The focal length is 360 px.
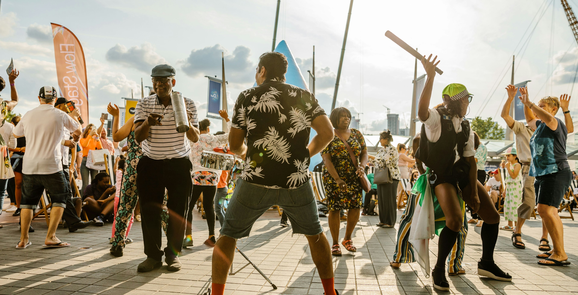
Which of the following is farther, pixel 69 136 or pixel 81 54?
pixel 81 54

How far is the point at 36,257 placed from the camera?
4.19 meters

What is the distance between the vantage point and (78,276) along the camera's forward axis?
347cm

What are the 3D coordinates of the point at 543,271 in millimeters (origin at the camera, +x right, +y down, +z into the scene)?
(2818, 1369, 4008)

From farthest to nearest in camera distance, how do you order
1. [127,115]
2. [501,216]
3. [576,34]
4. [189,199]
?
[576,34] > [127,115] > [501,216] > [189,199]

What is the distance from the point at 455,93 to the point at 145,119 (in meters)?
3.07

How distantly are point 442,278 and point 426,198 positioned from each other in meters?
0.75

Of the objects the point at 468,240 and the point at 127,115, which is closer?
the point at 468,240

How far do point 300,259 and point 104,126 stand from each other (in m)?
6.53

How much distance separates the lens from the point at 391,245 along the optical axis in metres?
5.51

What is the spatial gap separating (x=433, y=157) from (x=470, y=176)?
0.40 m

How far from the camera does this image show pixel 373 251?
5055mm

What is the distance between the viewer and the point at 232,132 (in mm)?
2480

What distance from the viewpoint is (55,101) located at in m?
5.11

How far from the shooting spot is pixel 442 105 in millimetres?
3643

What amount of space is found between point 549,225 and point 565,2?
63810 mm

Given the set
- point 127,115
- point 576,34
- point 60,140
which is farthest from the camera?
point 576,34

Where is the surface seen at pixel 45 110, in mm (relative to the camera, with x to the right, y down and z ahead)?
(-3180, -484, 4730)

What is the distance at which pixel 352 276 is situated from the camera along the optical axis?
12.1ft

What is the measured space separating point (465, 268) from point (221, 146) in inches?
140

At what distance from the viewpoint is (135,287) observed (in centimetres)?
320

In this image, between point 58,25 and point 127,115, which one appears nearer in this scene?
point 58,25

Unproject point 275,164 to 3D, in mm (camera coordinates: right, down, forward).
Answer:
(-88, 114, 2395)
